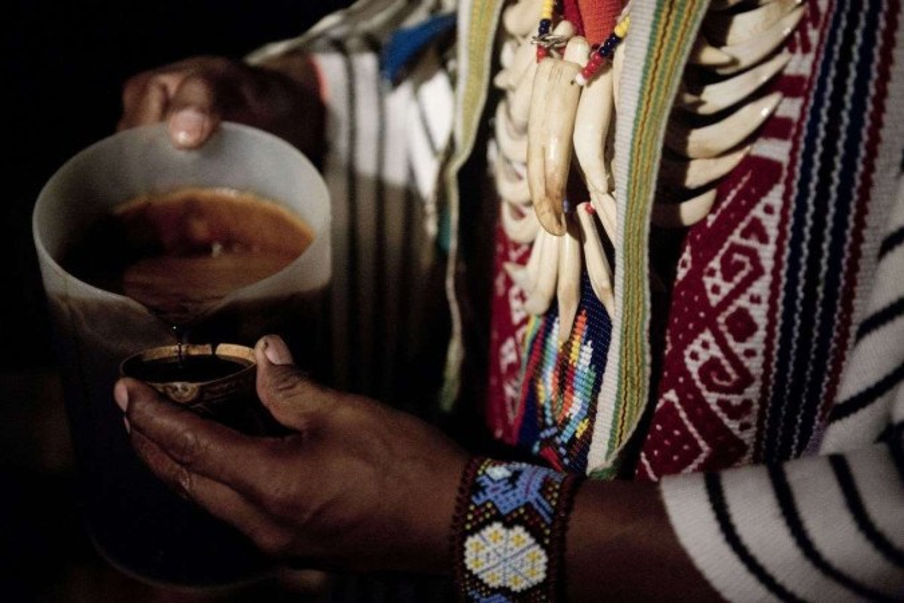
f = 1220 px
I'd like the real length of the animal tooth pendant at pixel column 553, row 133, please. The estimate for the length of the animal tooth pendant at pixel column 553, row 133 is 90 mm.
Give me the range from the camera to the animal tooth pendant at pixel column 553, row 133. The scene depth at the animal tooth pendant at pixel column 553, row 133 is 577 mm.
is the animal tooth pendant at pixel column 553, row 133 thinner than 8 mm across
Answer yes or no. no
